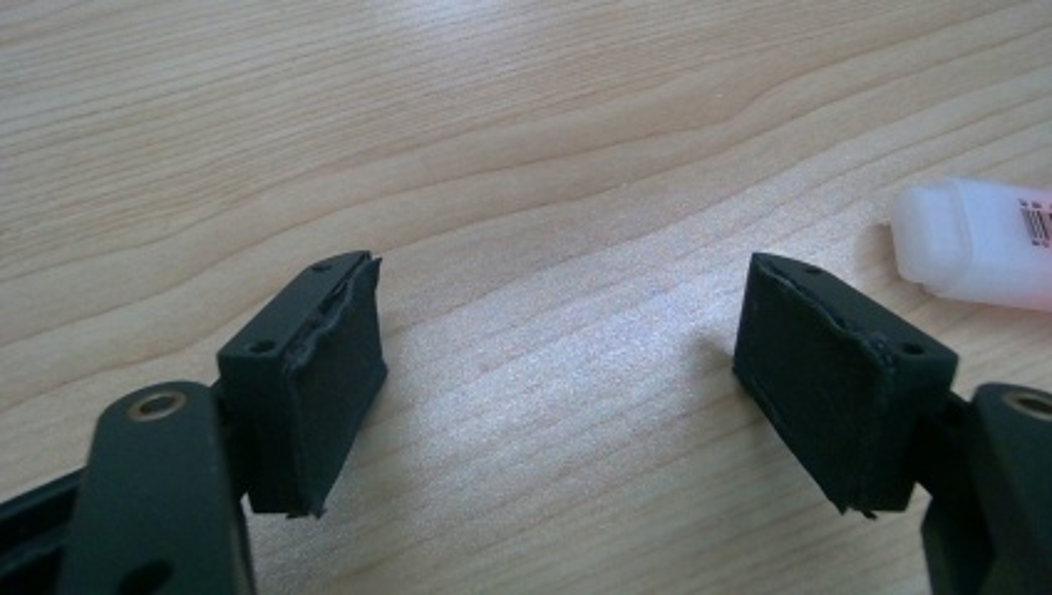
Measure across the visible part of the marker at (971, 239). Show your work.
True size ≈ 2.5 cm
Endpoints: (971, 179), (971, 301)
Apparent size = 301 - 179 = 122 px
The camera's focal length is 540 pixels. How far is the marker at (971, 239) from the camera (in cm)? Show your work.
Depth = focal length * true size / apparent size = 540 * 2.5 / 122 = 11.1 cm
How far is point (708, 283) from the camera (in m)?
0.115
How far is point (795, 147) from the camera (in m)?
0.131
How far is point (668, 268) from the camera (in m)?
0.117
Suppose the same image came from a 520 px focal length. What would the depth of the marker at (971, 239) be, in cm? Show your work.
Depth = focal length * true size / apparent size = 520 * 2.5 / 122 = 10.7 cm
